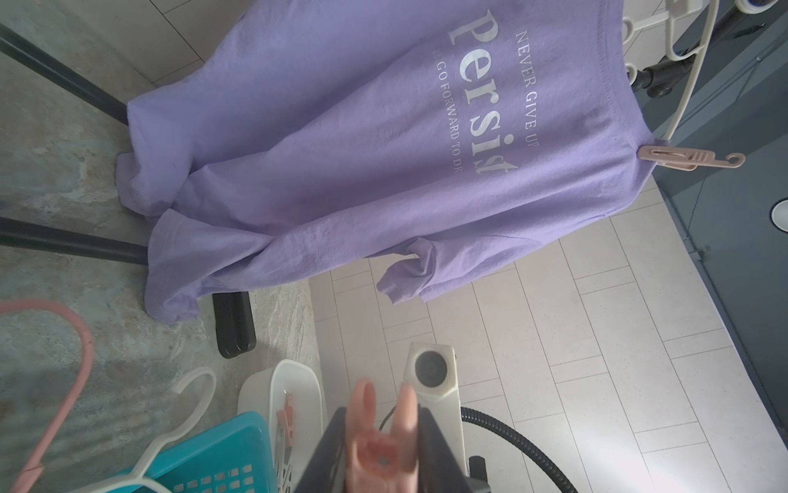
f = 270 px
Give me the depth of the salmon-pink clothespin. In centimetres, please.
Answer: Approx. 7.7 cm
